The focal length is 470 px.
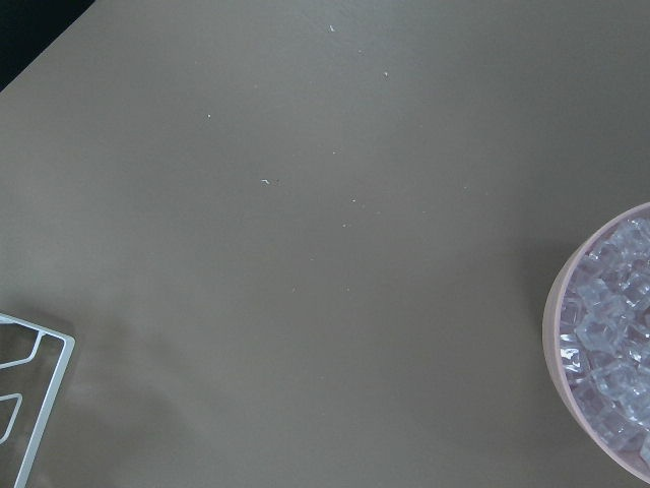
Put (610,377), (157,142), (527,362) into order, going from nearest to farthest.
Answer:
(610,377)
(527,362)
(157,142)

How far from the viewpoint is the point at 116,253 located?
438 millimetres

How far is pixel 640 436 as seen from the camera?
0.331m

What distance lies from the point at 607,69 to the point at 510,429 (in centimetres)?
34.1

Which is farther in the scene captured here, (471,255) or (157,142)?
(157,142)

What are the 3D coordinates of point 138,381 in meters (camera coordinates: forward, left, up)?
(0.419, 0.166, -0.120)

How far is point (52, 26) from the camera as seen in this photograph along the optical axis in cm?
50.1

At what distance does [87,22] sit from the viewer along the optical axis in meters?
0.476

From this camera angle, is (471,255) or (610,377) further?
(471,255)

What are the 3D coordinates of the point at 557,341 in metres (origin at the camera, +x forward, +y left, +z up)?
(0.320, -0.157, -0.064)

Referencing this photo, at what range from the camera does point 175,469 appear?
406 mm

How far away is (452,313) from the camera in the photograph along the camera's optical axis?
16.32 inches

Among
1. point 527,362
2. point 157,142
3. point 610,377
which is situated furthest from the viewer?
point 157,142

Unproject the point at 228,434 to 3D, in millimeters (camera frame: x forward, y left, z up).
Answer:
(408, 84, -162)

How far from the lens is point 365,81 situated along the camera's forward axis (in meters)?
0.451

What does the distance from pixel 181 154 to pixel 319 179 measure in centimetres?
13.4

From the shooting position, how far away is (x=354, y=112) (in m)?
0.447

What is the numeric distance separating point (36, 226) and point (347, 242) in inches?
11.62

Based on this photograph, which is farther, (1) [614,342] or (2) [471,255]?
(2) [471,255]

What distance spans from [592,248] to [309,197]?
236 millimetres

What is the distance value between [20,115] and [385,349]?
419 millimetres

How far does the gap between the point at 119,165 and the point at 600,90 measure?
45.8 cm

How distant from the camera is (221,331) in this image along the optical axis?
0.422 meters
